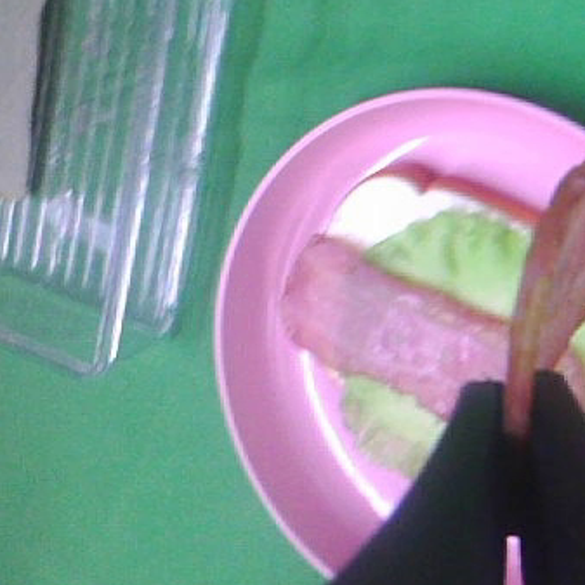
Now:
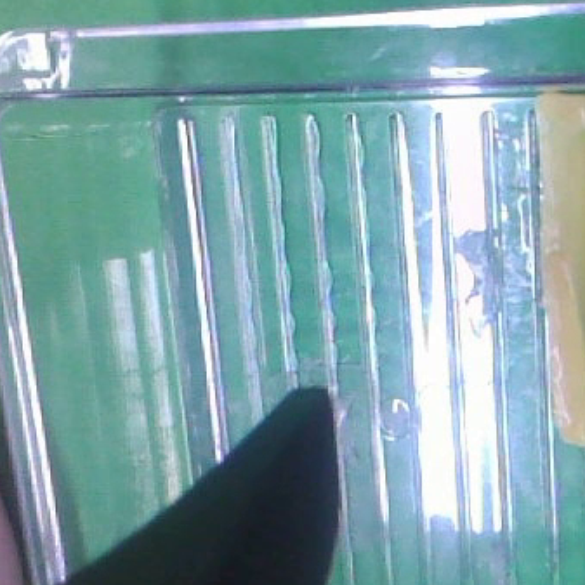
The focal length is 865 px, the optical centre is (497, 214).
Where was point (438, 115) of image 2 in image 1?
out of view
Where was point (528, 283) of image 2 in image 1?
out of view
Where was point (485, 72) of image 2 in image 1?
out of view
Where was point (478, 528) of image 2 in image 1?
out of view
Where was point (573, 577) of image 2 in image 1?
out of view
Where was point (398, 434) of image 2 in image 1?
out of view
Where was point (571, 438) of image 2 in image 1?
out of view
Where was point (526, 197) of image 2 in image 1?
out of view
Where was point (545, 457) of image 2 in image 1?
out of view
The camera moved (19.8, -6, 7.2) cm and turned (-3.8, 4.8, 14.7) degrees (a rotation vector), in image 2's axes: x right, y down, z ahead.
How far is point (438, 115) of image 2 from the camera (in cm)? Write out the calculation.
Match in image 1: out of view, so can't triangulate
Depth ≈ 20.6 cm
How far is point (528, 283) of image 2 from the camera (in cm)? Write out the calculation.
Match in image 1: out of view, so can't triangulate
Depth ≈ 20.9 cm
